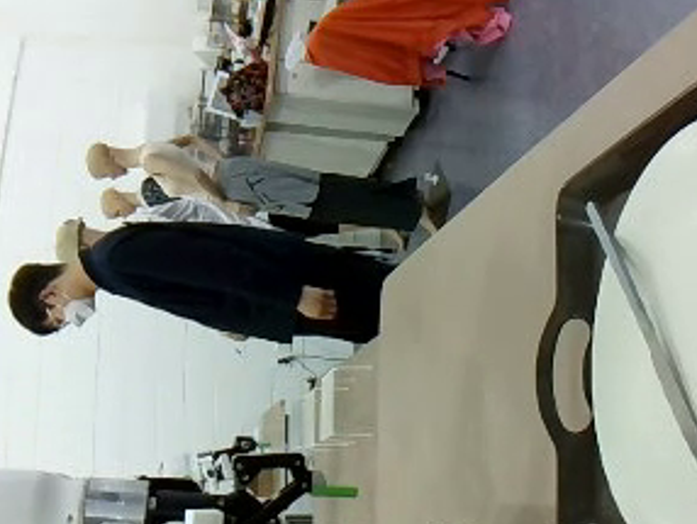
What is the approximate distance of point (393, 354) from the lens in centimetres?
126.9

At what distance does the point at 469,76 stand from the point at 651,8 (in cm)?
159.2

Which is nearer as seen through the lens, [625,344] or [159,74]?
[625,344]

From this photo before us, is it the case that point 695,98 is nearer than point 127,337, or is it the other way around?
point 695,98

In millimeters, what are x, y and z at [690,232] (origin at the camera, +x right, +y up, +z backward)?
(202, 21, -500)

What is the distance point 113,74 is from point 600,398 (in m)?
4.549

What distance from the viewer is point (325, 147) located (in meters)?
4.622

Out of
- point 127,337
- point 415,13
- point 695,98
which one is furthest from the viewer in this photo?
point 127,337

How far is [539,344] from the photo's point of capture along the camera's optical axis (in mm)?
701

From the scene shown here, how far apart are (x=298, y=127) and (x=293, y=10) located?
0.657 meters

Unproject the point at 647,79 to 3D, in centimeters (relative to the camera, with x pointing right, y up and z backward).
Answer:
(21.1, 13.7, -60.7)

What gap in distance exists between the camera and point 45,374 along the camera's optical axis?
4.401 meters

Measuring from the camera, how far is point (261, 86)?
410.2cm

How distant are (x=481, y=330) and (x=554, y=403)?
0.735ft

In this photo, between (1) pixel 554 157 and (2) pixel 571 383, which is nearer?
(2) pixel 571 383

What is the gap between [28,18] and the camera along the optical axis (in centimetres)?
461.2

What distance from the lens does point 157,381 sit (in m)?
4.525

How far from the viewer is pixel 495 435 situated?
83.7 cm

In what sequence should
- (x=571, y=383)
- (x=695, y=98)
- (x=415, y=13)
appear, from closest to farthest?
(x=695, y=98)
(x=571, y=383)
(x=415, y=13)

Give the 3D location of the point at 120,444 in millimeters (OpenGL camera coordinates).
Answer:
(-1197, -917, -4431)

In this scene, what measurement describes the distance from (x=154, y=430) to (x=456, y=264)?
3.754m

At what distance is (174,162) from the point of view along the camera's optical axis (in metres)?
3.756

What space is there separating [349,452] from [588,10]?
1.566 meters
